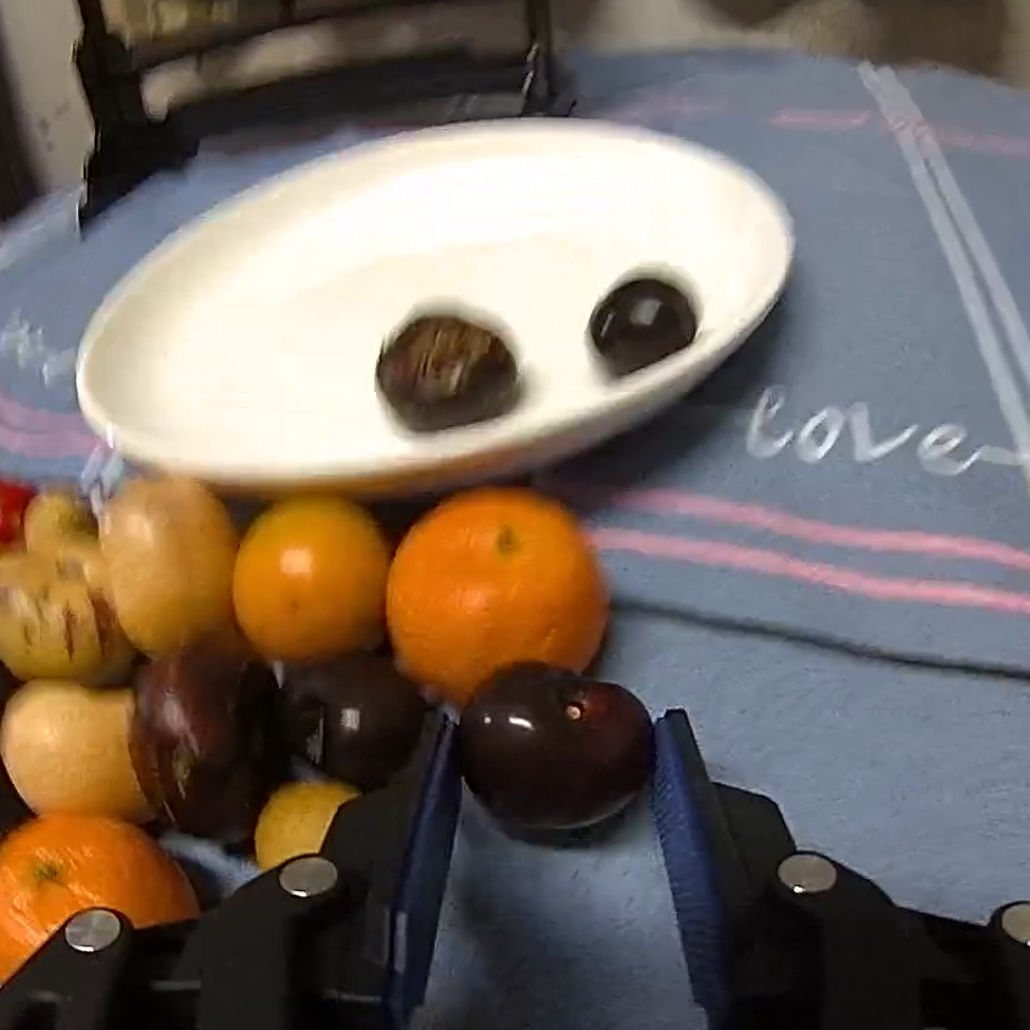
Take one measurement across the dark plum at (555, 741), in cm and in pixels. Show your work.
Real span: about 2.7 cm
Edge pixels: (555, 669), (555, 833)
Span in the image = 833 - 669 = 164 px
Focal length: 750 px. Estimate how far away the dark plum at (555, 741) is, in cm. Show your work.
Depth = focal length * real span / span in the image = 750 * 2.7 / 164 = 12.3 cm
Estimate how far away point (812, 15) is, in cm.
80.1
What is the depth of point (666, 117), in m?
0.39
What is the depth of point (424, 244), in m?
0.30
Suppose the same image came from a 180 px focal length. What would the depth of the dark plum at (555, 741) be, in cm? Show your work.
Depth = focal length * real span / span in the image = 180 * 2.7 / 164 = 3.0 cm
